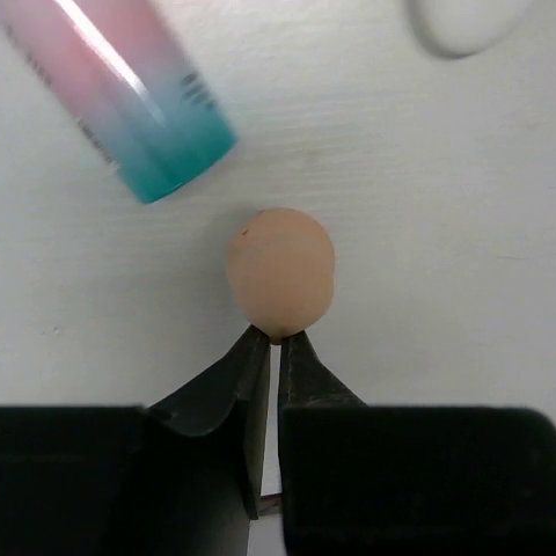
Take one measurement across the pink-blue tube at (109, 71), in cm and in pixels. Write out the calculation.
Physical size: about 4.2 cm
Edge pixels: (65, 107), (167, 25)
Size in pixels = sqrt((167 - 65)^2 + (107 - 25)^2) = 131 px
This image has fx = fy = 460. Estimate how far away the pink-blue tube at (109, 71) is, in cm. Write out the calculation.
Distance = focal length * physical size / size in pixels = 460 * 4.2 / 131 = 14.7 cm
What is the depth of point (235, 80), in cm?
18.0
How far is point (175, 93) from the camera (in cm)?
14.6
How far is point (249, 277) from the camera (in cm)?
14.0
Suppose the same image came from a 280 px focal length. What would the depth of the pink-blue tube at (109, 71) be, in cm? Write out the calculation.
Distance = focal length * physical size / size in pixels = 280 * 4.2 / 131 = 9.0 cm
